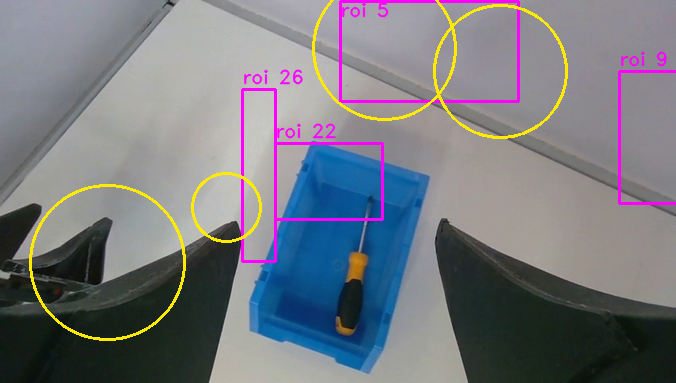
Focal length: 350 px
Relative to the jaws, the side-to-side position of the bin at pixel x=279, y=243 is 67 millimetres to the left.
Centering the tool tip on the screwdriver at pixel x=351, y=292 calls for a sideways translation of 15 millimetres to the right.
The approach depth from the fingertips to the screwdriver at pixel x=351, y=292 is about 97 millimetres.
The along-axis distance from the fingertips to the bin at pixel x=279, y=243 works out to 116 millimetres.
